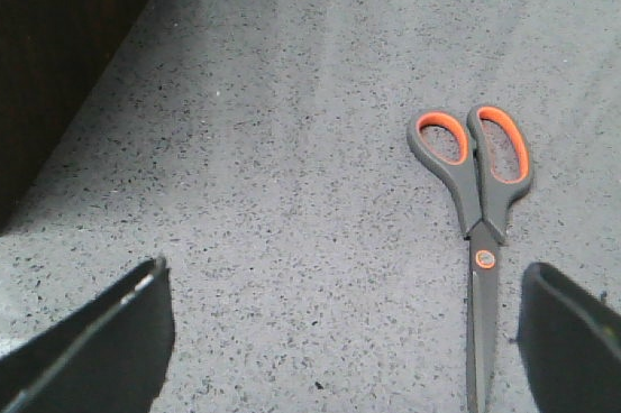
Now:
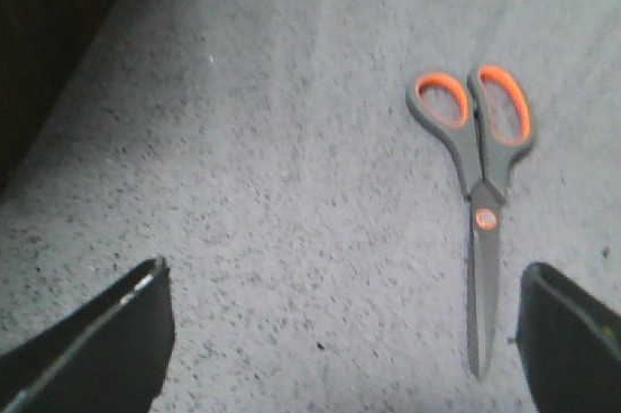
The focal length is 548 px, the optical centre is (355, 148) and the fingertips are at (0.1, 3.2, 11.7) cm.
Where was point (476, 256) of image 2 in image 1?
[475, 297]
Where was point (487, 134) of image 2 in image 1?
[486, 173]
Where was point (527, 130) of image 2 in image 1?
[525, 171]
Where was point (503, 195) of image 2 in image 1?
[502, 236]
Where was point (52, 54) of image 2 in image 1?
[65, 85]
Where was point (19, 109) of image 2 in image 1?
[31, 138]
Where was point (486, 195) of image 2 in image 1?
[485, 235]
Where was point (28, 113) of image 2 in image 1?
[39, 143]
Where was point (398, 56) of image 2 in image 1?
[399, 94]
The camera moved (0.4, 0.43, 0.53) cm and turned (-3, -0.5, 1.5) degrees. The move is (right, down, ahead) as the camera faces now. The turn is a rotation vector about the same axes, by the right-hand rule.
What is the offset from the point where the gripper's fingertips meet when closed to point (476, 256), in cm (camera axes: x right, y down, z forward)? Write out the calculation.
Match in image 1: (475, 297)
Lens distortion: small
With the camera's turn undone = (475, 297) rotated by (3, 0.5, -1.5) degrees = (482, 264)
Shift in y = 264 − 256 = 8 px, too small to triangulate
Depth by eye ≈ 27.8 cm
Right of the camera = (x − centre x) × depth / focal length = (476 − 355) × 27.8 / 548 = 6.1 cm
Down from the camera = (y − centre y) × depth / focal length = (256 − 148) × 27.8 / 548 = 5.5 cm
Offset = (right, down, depth) − fingertips = (6.1, 5.5, 27.8) − (0.1, 3.2, 11.7) = (6.0, 2.3, 16.1) cm
Between the fingers? no
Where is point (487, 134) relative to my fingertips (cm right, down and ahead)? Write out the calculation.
Match in image 1: (486, 173)
Lens distortion: small
With the camera's turn undone = (486, 173) rotated by (3, 0.5, -1.5) degrees = (491, 141)
Shift in y = 141 − 134 = 7 px, too small to triangulate
Depth by eye ≈ 32.4 cm
Right of the camera = (x − centre x) × depth / focal length = (487 − 355) × 32.4 / 548 = 7.8 cm
Down from the camera = (y − centre y) × depth / focal length = (134 − 148) × 32.4 / 548 = -0.8 cm
Offset = (right, down, depth) − fingertips = (7.8, -0.8, 32.4) − (0.1, 3.2, 11.7) = (7.7, -4.0, 20.7) cm
Between the fingers? no
